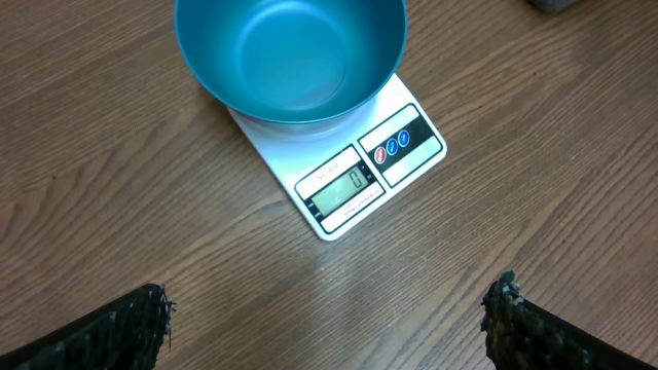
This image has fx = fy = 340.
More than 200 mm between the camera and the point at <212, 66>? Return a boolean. True
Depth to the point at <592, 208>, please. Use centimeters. 34.1
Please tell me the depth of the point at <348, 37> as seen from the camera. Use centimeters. 30.5
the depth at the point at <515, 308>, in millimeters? 83
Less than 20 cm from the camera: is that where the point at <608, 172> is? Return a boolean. False
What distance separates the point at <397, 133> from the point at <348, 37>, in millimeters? 99
